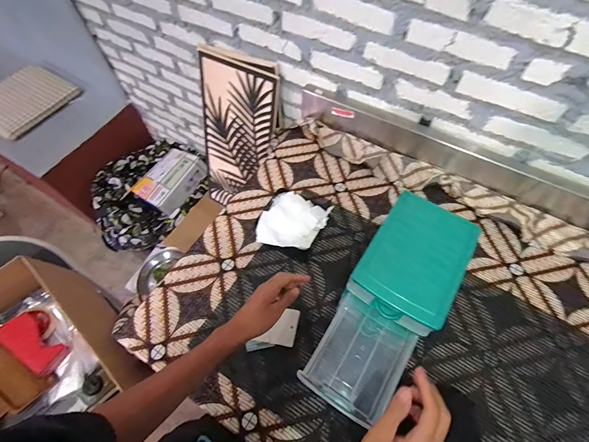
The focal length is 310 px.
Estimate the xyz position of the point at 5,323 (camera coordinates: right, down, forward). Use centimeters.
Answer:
(-73.2, 25.9, 77.3)

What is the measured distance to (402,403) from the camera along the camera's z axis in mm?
340

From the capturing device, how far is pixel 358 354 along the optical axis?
1.580 feet

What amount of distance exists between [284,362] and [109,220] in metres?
1.29

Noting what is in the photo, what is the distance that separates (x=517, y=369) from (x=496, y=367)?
0.120ft

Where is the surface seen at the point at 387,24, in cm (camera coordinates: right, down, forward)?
(19.1, -40.4, 62.8)

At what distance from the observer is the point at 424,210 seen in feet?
1.59

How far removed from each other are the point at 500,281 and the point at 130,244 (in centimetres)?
149.7

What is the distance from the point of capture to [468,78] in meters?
0.62

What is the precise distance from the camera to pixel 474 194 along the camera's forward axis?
750mm

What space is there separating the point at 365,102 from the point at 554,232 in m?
0.54

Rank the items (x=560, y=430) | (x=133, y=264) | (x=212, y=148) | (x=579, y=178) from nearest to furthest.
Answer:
1. (x=560, y=430)
2. (x=579, y=178)
3. (x=212, y=148)
4. (x=133, y=264)

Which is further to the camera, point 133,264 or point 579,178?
point 133,264

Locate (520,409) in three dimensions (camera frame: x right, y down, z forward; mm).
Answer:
(393, 329, 532)

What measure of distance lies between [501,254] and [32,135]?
207.8 cm

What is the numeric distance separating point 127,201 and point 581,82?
1647mm

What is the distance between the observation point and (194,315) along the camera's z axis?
0.62 meters

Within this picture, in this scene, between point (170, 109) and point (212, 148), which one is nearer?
point (212, 148)

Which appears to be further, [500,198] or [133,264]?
[133,264]

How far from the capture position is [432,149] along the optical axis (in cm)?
80.5

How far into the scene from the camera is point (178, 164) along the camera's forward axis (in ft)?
4.93

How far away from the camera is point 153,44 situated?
111.8cm

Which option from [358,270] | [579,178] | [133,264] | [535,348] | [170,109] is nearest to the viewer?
[358,270]
